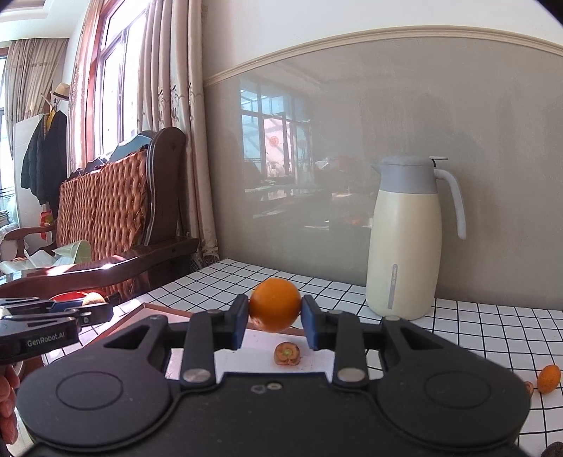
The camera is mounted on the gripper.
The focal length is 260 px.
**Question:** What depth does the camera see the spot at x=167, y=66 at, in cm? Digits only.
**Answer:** 68.2

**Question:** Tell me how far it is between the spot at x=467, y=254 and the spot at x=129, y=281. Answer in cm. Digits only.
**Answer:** 85.0

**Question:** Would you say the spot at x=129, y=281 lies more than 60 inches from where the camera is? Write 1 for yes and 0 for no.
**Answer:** 0

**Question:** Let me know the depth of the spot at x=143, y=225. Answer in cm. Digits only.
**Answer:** 68.0

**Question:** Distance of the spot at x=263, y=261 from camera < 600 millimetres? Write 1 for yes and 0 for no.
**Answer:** 0

